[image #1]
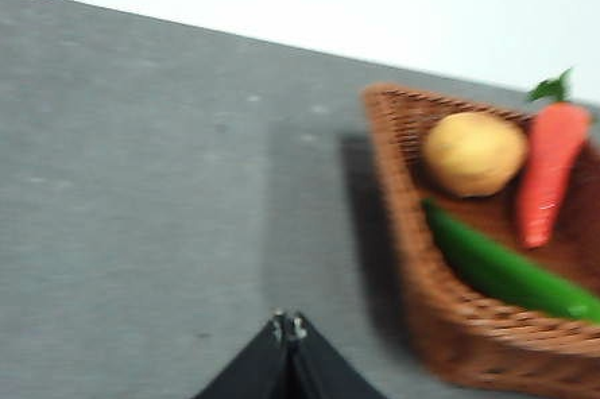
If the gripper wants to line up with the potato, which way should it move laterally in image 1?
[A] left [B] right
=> B
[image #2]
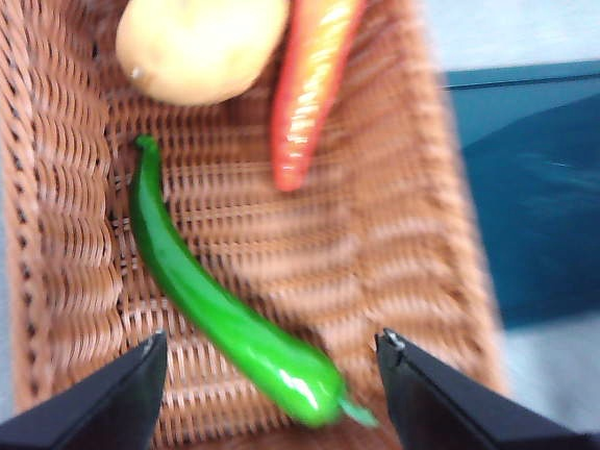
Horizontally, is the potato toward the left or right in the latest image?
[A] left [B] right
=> A
